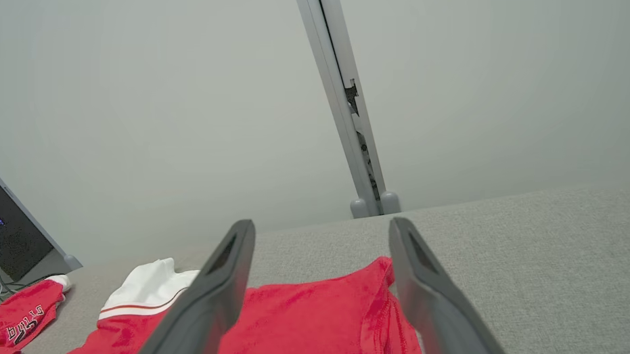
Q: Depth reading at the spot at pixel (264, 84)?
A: 67.8 cm
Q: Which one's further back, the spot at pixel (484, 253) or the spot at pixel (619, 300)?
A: the spot at pixel (484, 253)
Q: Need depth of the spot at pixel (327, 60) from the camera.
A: 64.2 cm
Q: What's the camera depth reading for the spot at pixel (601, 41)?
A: 53.9 cm
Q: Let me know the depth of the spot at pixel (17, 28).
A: 70.4 cm
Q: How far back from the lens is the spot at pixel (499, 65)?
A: 58.9 cm
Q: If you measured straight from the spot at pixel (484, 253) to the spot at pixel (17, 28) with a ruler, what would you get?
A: 96.5 cm
